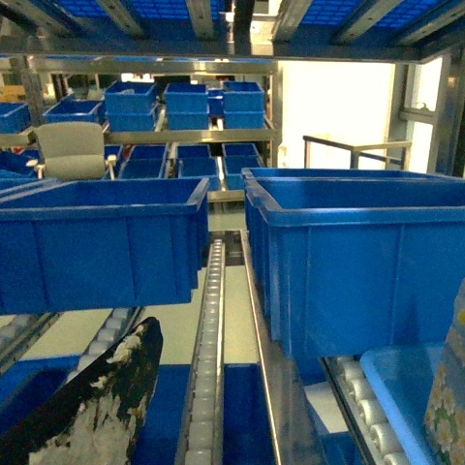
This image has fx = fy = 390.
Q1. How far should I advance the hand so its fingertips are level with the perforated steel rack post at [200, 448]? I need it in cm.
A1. 12.7cm.

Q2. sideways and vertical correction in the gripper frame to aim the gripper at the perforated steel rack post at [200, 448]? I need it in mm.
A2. 89mm to the left, 265mm down.

